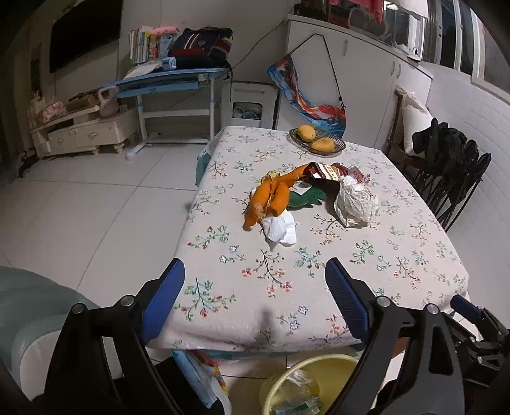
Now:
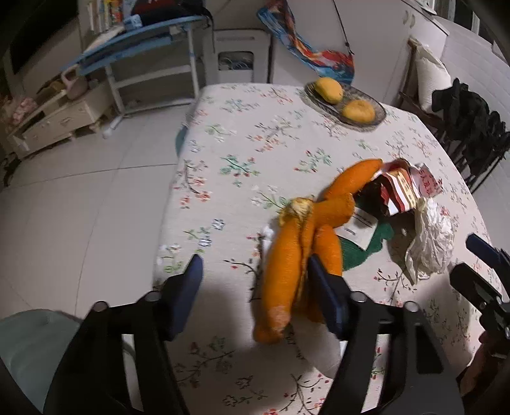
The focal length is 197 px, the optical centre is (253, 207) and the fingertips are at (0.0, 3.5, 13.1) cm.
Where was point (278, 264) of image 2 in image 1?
[259, 191]
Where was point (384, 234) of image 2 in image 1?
[319, 195]
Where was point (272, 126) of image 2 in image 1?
[264, 151]
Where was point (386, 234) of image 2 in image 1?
[320, 195]
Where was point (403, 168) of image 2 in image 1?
[336, 167]
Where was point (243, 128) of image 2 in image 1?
[247, 150]
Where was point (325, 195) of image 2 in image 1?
[286, 174]
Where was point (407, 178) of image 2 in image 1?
[336, 170]
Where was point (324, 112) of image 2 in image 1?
[300, 146]
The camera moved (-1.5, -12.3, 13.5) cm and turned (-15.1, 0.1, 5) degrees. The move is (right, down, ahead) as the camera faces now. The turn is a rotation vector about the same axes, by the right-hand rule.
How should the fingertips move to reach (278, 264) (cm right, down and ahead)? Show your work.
Match in image 1: (259, 191)
Lens distortion: small
Without the rotation = (259, 191) rotated by (15.1, -0.1, -5) degrees = (255, 136)
Disparity in y = 136 - 264 = -128 px
Pixels from centre = 136 - 207 = -71 px
Depth = (focal length · move down - pixels from centre · move ahead) / disparity = (197 · (-12.3) - (-71) · 13.5) / (-128) = (-2423.1 - (-958.5)) / (-128) = -1464.6 / (-128) = 11.4 cm
Right of the camera = (x - centre x) · depth / focal length = (278 - 253) · 11.4 / 197 = 1.4 cm
Down from the camera = (y - centre y) · depth / focal length = (264 - 207) · 11.4 / 197 = 3.3 cm
Offset = (right, down, depth) - fingertips = (1.4, 3.3, 11.4) - (0.0, 3.5, 13.1) = (1.4, -0.2, -1.7) cm
Between the fingers? yes
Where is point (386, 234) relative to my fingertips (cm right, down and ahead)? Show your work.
Match in image 1: (320, 195)
Lens distortion: significant, but it mostly cancels in the depth
Without the rotation = (320, 195) rotated by (15.1, -0.1, -5) degrees = (320, 135)
Disparity in y = 135 - 234 = -99 px
Pixels from centre = 135 - 207 = -72 px
Depth = (focal length · move down - pixels from centre · move ahead) / disparity = (197 · (-12.3) - (-72) · 13.5) / (-99) = (-2423.1 - (-972)) / (-99) = -1451.1 / (-99) = 14.7 cm
Right of the camera ≈ 12.0 cm
Down from the camera ≈ 2.4 cm
Offset = (right, down, depth) - fingertips = (12.0, 2.4, 14.7) - (0.0, 3.5, 13.1) = (12.0, -1.1, 1.6) cm
Between the fingers? no
